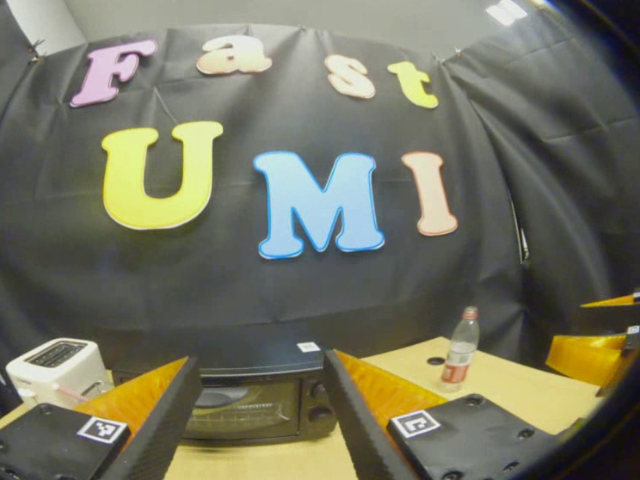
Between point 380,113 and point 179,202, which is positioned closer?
point 179,202

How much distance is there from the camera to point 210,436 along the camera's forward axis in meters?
0.325

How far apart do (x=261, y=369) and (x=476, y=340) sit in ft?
1.466

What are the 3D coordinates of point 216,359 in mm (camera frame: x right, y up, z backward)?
(-148, -211, -363)

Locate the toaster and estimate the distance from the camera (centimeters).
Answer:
(57, 367), 25.3 centimeters

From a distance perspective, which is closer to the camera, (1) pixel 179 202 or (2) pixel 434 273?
(1) pixel 179 202

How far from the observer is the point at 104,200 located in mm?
546

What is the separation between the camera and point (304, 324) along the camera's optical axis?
0.701m

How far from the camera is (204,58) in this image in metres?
0.712

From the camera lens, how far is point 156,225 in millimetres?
593

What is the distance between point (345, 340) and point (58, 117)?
1228 mm

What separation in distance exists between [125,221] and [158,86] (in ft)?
1.752

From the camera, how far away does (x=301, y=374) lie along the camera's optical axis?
1.143 ft

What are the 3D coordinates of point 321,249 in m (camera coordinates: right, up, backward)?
(0.004, -0.030, -0.741)

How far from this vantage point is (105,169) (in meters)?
0.555

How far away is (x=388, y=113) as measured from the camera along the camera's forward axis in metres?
0.896

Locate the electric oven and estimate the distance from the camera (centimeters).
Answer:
(253, 402), 33.7 centimeters

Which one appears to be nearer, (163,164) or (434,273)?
(163,164)

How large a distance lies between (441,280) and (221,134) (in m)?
0.860
